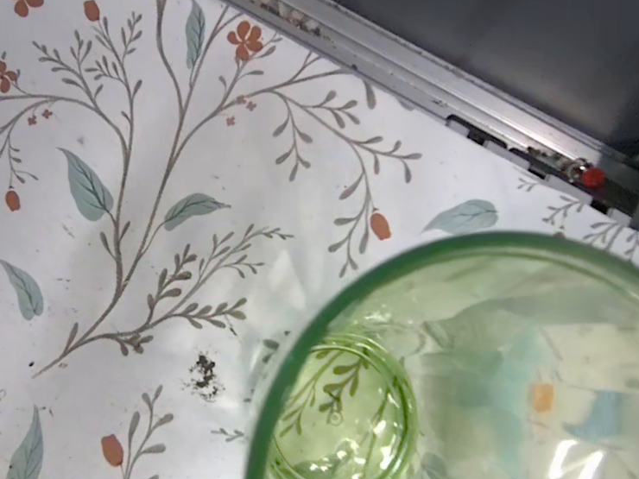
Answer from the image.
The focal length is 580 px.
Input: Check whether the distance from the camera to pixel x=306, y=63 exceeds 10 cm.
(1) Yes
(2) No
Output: 1
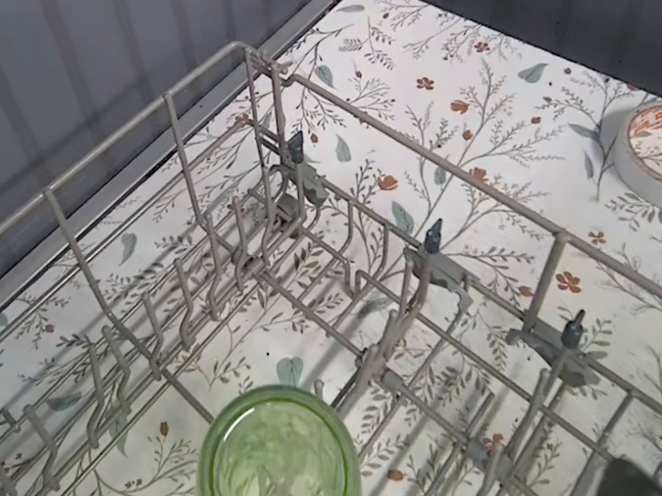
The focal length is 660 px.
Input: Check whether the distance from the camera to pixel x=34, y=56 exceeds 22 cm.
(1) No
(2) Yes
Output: 2
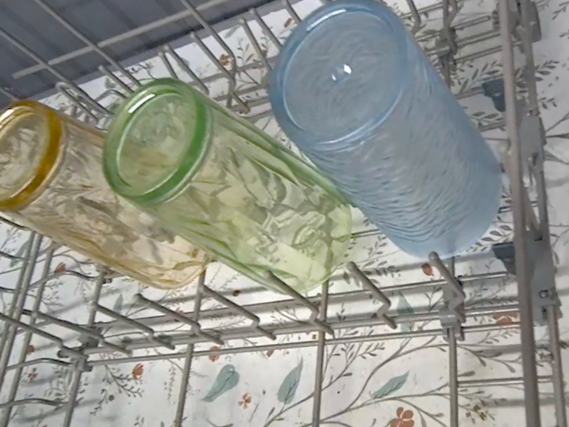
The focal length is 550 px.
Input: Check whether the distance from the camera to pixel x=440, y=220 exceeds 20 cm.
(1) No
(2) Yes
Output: 2
